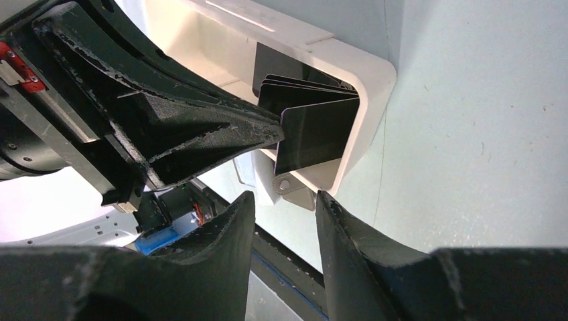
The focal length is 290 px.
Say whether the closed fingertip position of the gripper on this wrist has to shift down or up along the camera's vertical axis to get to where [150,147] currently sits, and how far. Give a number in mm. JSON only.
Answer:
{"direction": "up", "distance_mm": 25}

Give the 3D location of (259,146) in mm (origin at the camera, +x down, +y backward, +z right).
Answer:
(-10, -177, -16)

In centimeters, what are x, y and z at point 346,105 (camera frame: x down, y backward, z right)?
(-3.9, -19.6, 4.1)

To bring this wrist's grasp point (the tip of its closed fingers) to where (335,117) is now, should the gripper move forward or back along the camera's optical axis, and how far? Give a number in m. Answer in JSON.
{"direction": "forward", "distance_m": 0.049}

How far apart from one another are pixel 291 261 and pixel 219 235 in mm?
363

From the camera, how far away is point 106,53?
12.2 cm

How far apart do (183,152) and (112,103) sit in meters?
0.046

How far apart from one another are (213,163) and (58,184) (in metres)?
0.777

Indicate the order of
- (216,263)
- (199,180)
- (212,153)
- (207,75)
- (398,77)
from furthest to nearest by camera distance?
(199,180), (207,75), (398,77), (212,153), (216,263)

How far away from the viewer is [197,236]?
3.43 inches

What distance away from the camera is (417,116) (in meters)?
0.201

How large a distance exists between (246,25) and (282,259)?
347 mm

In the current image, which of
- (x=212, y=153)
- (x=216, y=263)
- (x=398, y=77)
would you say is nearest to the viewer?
(x=216, y=263)

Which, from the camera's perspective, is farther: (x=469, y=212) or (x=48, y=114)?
(x=469, y=212)

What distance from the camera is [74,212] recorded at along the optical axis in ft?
2.556

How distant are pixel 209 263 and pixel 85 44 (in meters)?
0.107

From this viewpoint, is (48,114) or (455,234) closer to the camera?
(48,114)

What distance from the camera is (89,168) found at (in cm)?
14.1

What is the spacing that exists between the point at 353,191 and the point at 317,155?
3.17 inches

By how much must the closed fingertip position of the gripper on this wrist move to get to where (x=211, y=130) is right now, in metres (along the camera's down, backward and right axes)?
(-0.035, -0.012, -0.042)

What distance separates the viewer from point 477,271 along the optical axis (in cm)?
3.3

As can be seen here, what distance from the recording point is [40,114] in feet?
0.385

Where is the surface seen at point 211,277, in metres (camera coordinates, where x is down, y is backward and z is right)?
(0.025, -0.061, -0.016)

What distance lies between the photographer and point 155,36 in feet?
1.036

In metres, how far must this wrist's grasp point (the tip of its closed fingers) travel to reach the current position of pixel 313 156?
0.072

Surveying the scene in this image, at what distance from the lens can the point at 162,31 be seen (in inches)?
12.50
